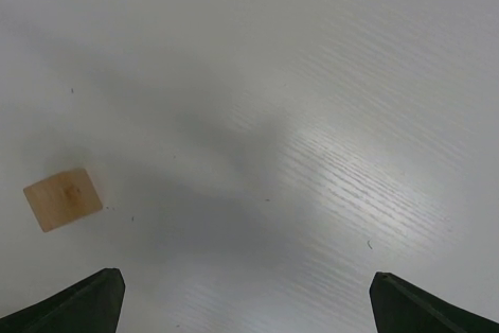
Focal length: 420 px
What gripper opening do I need for the wood block at <64, 198>?

I'd put it at 39 mm.

Estimate depth: the wood block at <64, 198>.

It's about 250 mm away.

